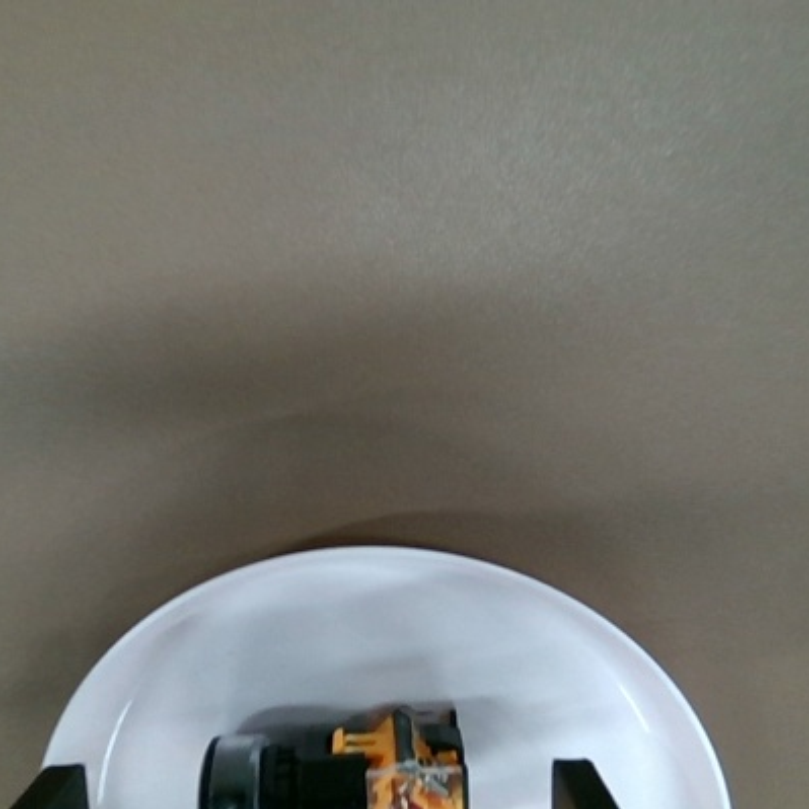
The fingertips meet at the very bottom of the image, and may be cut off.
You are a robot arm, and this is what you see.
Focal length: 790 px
finger alignment to the small white plate at [341, 629]	Right: 0.3 cm, up: 1.8 cm
forward reach from the fingertips to the small white plate at [341, 629]	4.6 cm
